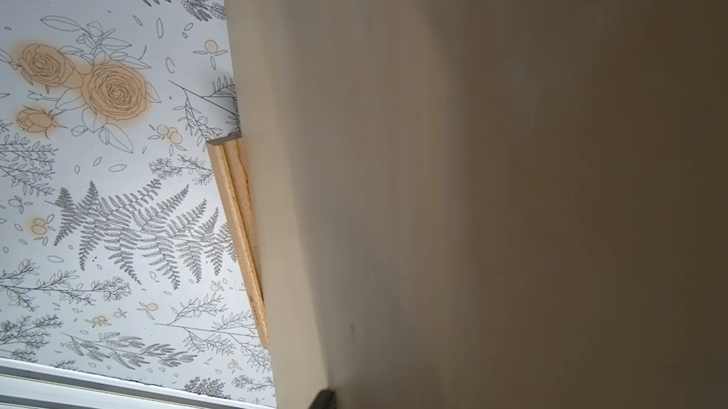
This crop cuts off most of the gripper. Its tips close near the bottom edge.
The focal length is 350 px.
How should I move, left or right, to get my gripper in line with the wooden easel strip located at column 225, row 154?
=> Pretty sure it's left.
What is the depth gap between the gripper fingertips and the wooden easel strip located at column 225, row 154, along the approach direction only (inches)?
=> Still 7.5 inches.
